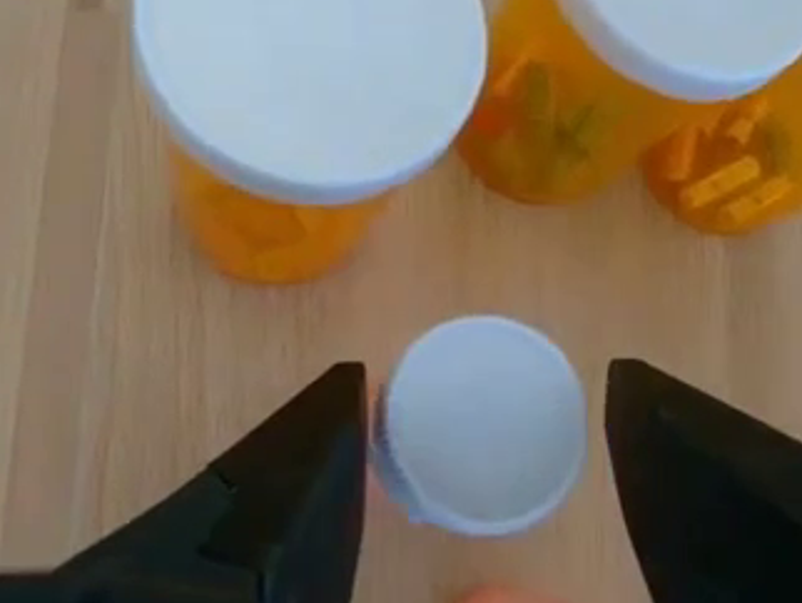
Input: I need the width of the small white-capped bottle.
(1) 2.6 cm (2) 5.7 cm (3) 1.2 cm
Output: 1
